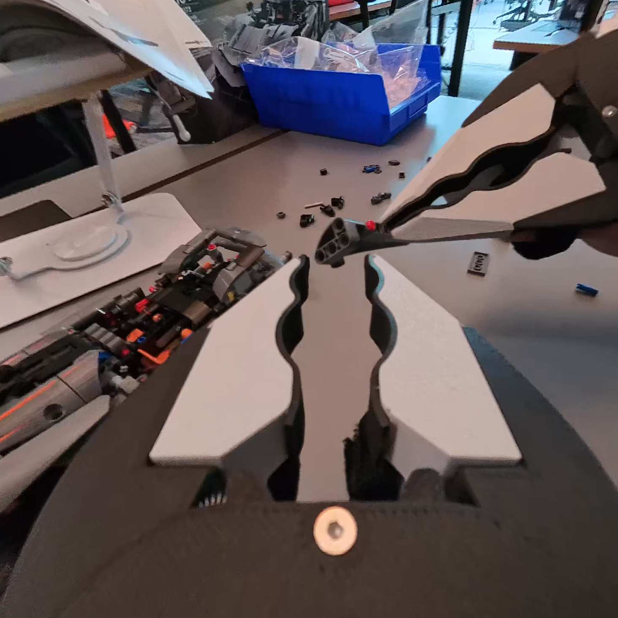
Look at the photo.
Depth to point column 54, row 420, please.
Answer: 0.195 m
Depth to the white stand located at column 63, row 261, please.
Answer: 0.390 m
Depth to the red pin located at column 370, row 225, please.
Answer: 0.163 m
Depth to point column 290, row 12, please.
Answer: 0.624 m
Depth to point column 463, row 80, please.
Answer: 3.138 m
